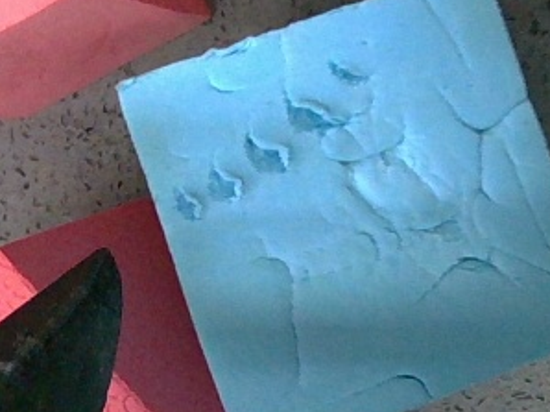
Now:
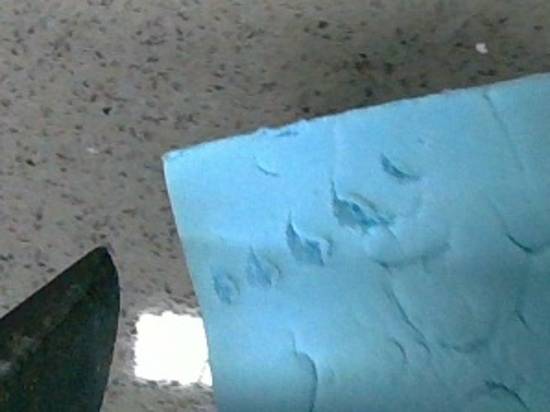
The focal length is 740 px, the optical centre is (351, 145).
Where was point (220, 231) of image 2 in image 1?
moved
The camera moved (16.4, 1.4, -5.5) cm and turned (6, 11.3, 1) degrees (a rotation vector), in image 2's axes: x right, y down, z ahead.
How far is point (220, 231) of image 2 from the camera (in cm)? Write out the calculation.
Match in image 1: it moved, so can't triangulate
Estimated depth ≈ 10.1 cm
